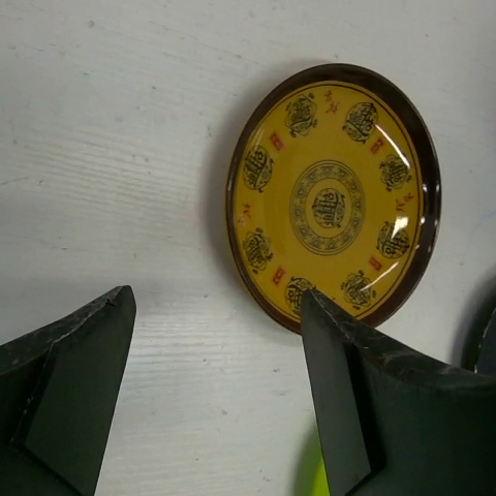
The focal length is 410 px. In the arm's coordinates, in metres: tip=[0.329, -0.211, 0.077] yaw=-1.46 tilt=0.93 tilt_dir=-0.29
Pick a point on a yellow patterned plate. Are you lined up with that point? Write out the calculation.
Yellow patterned plate: at (333, 198)
Where the gripper would land if it went straight down: (165, 279)
Gap right in the picture ≈ 0.099 m
Gap up in the picture ≈ 0.042 m
Picture right, in the arm's axes = (cos(yaw), sin(yaw)) = (cos(-1.46), sin(-1.46)) = (0.111, -0.994)
Picture up, in the arm's axes = (-sin(yaw), cos(yaw)) = (0.994, 0.111)
Move = gap right × picture right + gap up × picture up = 0.099 × (0.111, -0.994) + 0.042 × (0.994, 0.111) = (0.053, -0.094) m
Goal = tip + move = (0.329, -0.211) + (0.053, -0.094) = (0.382, -0.305) m
Length of the move = √(0.053² + (-0.094)²) = 0.108 m
Lined up (within 0.02 m)? 0.108 ≥ 0.02, so no
